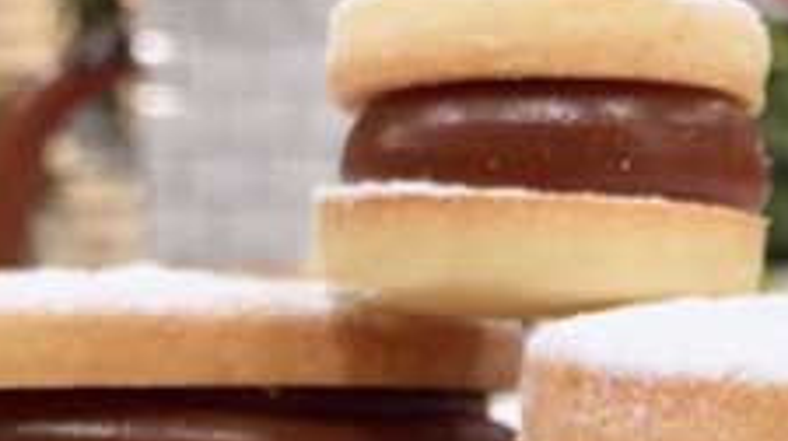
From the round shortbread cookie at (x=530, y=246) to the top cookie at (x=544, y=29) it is 2.0 cm.
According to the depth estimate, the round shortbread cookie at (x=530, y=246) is 31.1 cm from the camera.
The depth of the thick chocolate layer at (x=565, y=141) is 31.4 cm.
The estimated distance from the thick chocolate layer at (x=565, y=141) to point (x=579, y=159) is 0.2 cm.
